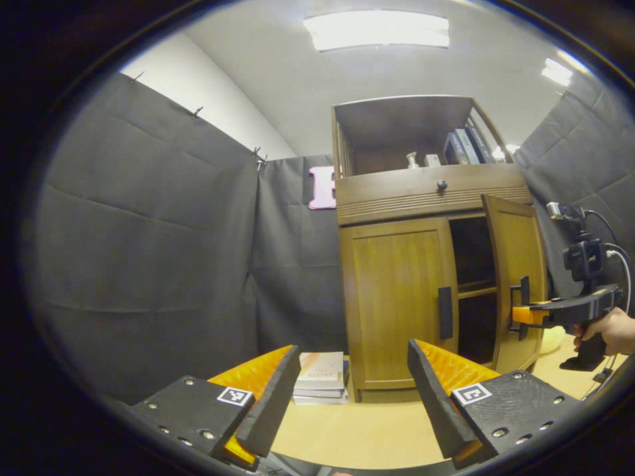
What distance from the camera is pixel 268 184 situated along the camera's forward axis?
2.555 ft

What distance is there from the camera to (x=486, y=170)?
0.909 ft

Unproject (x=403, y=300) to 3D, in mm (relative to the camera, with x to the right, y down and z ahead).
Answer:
(127, 108, 290)

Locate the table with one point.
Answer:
(352, 432)

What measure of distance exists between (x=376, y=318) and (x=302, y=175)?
0.62 m

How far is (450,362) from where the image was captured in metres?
0.09

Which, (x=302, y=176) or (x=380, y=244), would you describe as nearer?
(x=380, y=244)

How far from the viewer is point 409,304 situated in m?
0.29

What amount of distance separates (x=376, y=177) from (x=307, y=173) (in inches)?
18.64

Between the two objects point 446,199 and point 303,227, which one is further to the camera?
point 303,227

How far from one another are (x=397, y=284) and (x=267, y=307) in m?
0.57

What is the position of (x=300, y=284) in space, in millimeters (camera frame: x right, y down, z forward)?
(-59, 178, 704)

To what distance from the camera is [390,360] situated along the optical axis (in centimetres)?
28.6

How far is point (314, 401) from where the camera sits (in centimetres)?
33.1

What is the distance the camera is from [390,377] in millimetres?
281

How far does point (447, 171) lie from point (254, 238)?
2.161 feet

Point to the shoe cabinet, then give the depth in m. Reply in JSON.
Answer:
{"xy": [418, 192], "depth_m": 0.303}

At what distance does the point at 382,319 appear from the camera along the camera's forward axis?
0.969 ft
